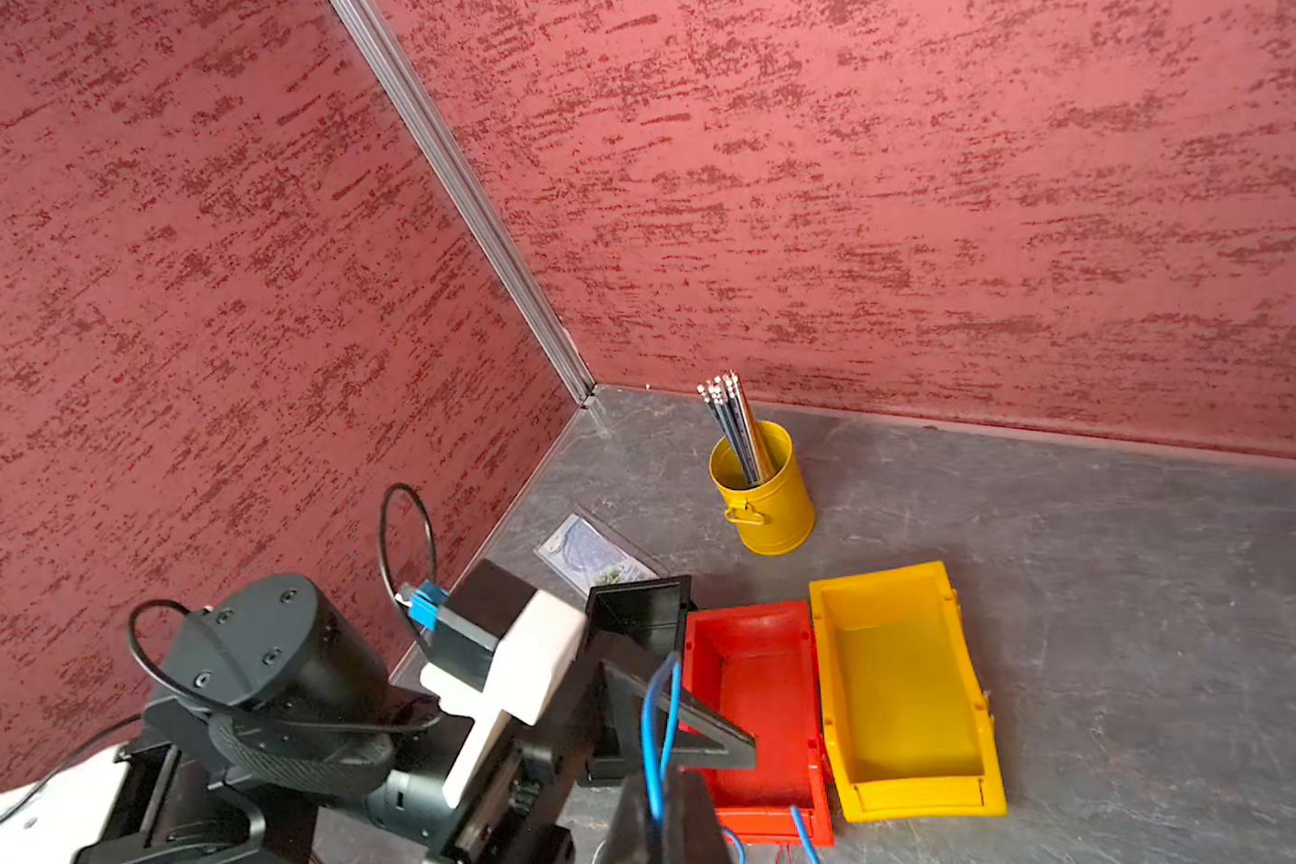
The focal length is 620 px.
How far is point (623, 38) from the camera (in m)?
0.602
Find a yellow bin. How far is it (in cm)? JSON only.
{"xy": [768, 510], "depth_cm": 65.9}
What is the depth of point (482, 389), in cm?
95.7
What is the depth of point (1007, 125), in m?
0.497
